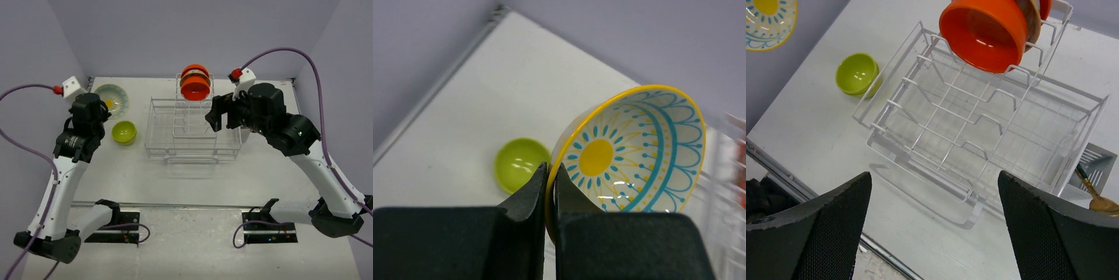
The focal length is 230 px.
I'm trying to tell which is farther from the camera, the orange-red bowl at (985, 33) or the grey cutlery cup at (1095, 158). The grey cutlery cup
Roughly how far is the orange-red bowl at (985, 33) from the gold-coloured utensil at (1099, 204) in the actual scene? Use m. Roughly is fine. About 0.28m
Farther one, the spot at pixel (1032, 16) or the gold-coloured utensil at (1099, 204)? The gold-coloured utensil at (1099, 204)
